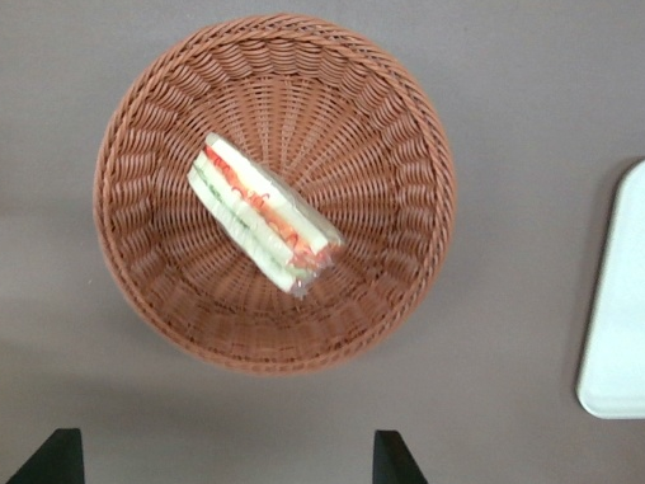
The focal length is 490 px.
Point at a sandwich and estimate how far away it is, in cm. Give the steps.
Position in the image: (262, 214)
Opposite edges: (233, 241), (282, 184)
Size in pixels = sqrt((282 - 233)**2 + (241 - 184)**2) = 75 px
Physical size ~ 5.5 cm
Distance from the camera = focal length * physical size / size in pixels = 490 * 5.5 / 75 = 35.9 cm
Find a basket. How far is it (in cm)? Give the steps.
Position in the image: (391, 134)
Opposite edges: (175, 343), (374, 45)
Size in pixels = sqrt((374 - 175)**2 + (343 - 45)**2) = 358 px
Physical size ~ 28.9 cm
Distance from the camera = focal length * physical size / size in pixels = 490 * 28.9 / 358 = 39.6 cm
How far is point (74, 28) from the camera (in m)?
0.41
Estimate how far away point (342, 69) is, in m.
0.38
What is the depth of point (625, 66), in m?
0.41
